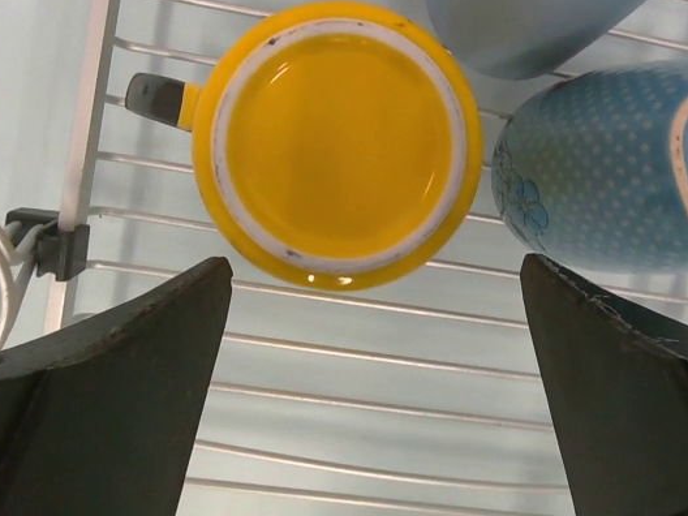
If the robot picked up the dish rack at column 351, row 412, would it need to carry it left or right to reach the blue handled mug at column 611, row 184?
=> Right.
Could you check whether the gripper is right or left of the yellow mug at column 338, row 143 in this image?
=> Right.
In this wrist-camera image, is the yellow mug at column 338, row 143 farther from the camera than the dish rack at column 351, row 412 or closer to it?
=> Closer.
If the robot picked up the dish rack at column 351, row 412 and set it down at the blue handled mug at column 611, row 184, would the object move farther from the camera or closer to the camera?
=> Closer.
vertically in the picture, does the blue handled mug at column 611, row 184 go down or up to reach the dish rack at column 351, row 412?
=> Down.
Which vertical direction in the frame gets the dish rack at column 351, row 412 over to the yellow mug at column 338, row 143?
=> Up.
